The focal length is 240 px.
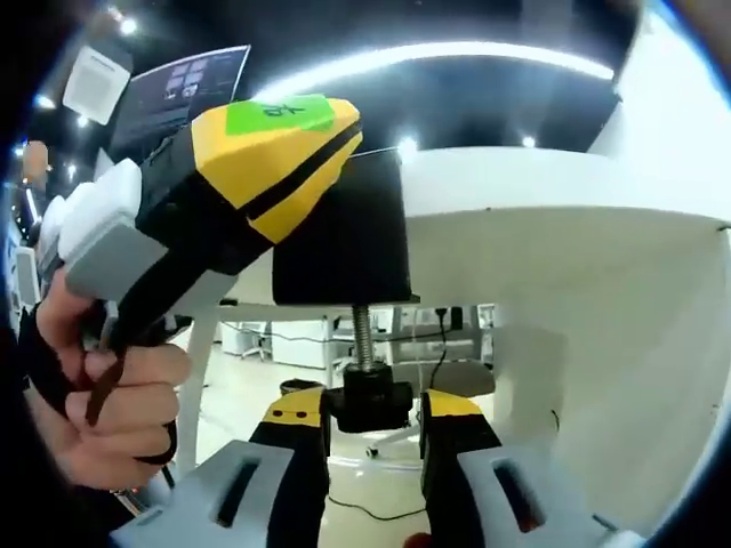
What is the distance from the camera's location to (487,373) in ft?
2.69

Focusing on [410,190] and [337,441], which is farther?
[337,441]

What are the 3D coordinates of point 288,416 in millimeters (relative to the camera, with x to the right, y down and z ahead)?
(-33, 53, 75)

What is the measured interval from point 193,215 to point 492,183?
0.287 ft

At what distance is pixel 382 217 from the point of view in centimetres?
7.4

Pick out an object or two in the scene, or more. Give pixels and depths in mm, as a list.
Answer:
- fixture [343,246]: 77 mm
- black knob [368,402]: 88 mm
- white bench [548,184]: 64 mm

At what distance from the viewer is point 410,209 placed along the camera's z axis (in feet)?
0.25

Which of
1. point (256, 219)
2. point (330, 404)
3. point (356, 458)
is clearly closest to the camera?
point (256, 219)

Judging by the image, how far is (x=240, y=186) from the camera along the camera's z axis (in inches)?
1.95

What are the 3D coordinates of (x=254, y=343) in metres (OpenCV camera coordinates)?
(-1.908, 1.064, 3.297)

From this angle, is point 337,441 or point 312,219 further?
point 337,441

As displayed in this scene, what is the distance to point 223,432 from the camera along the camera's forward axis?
975mm

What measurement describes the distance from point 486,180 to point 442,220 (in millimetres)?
21

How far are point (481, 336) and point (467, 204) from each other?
1.26 m

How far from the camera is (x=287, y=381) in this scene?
1.28 metres

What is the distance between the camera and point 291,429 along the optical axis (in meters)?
0.07

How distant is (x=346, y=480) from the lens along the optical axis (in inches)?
27.75

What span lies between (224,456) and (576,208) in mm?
140
